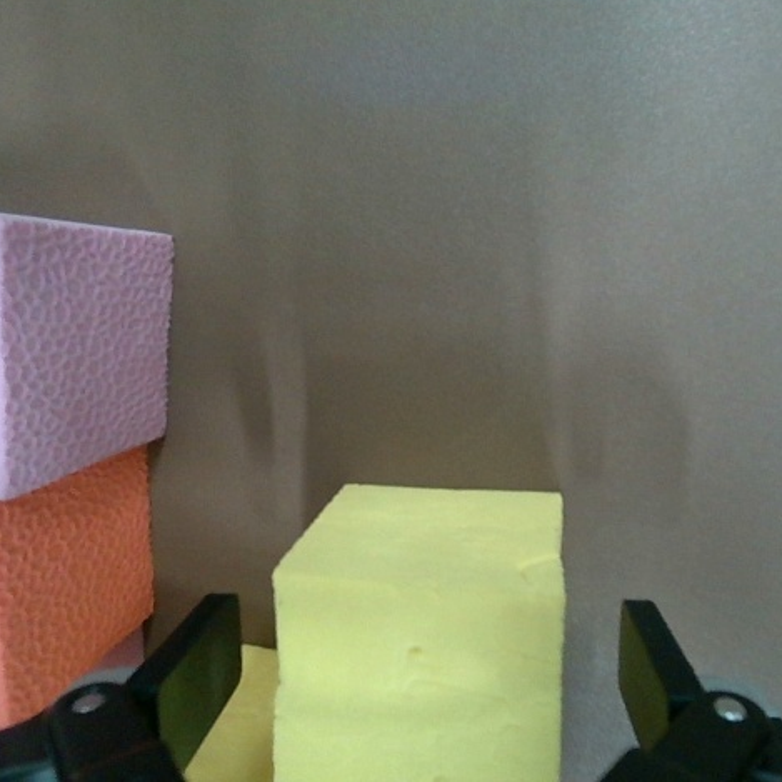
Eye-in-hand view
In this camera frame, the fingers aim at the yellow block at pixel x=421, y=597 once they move up.
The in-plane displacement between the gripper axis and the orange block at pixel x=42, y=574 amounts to 94 millimeters left and 18 millimeters up.
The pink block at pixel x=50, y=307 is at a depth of 140 millimeters.
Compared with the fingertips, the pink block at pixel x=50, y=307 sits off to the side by 82 millimeters left.
